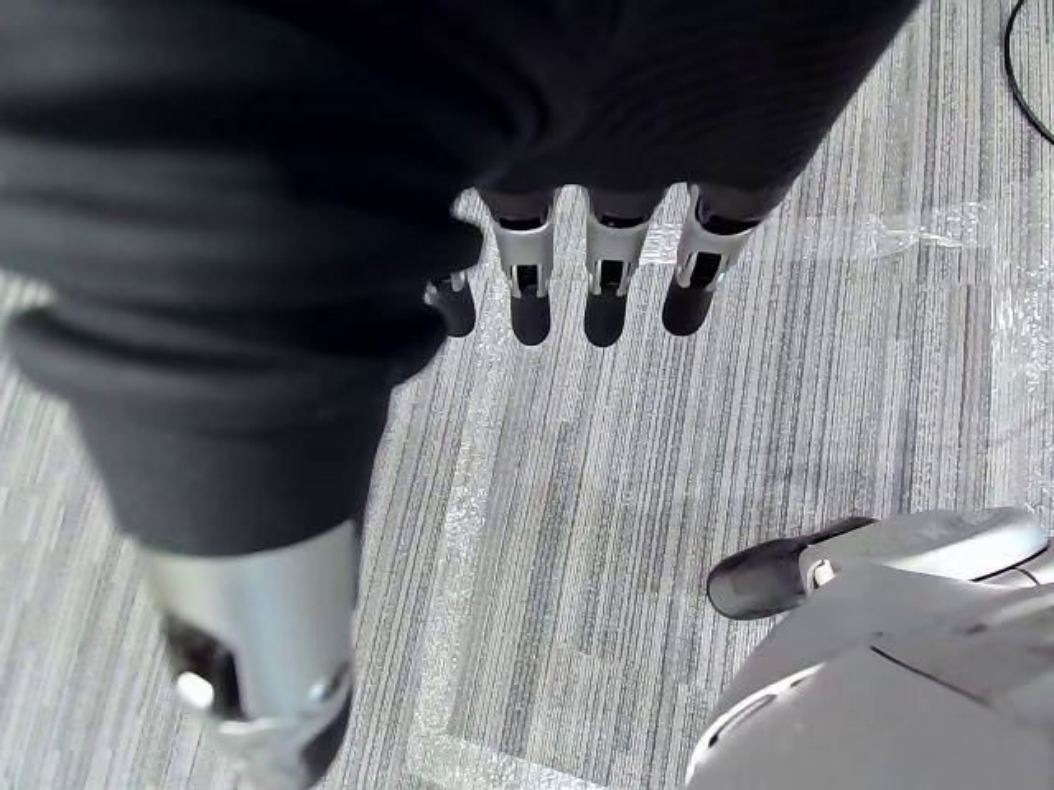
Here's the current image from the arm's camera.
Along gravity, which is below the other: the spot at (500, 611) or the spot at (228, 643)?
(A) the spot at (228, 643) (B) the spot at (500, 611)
B
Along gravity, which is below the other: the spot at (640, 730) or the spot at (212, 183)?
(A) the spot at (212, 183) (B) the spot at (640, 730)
B
